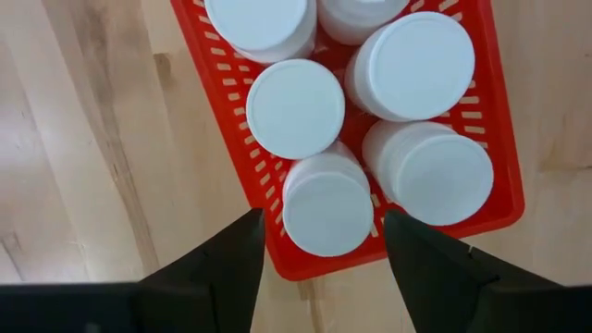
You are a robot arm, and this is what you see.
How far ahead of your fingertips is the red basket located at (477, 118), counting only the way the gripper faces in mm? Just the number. 34
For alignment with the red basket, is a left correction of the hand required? No.
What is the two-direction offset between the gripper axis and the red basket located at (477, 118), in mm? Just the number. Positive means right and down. [69, -32]
